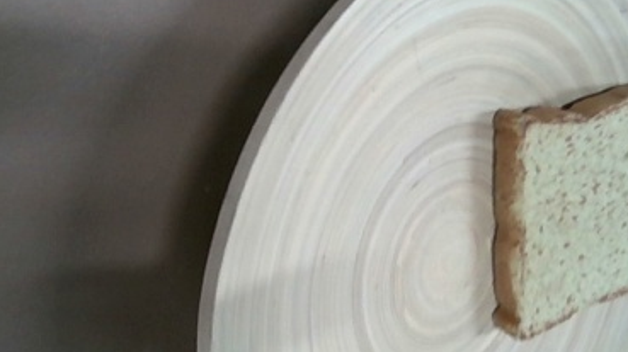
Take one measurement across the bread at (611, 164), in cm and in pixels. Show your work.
Real size ≈ 11.2 cm
Opposite edges: (611, 89), (611, 298)
Apparent size = 298 - 89 = 209 px
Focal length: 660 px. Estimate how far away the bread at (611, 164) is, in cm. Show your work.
Depth = focal length · real size / apparent size = 660 · 11.2 / 209 = 35.4 cm
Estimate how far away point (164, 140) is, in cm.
23.3
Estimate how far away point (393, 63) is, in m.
0.255
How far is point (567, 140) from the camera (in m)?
0.313
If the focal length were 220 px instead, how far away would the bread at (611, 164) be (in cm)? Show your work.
Depth = focal length · real size / apparent size = 220 · 11.2 / 209 = 11.8 cm
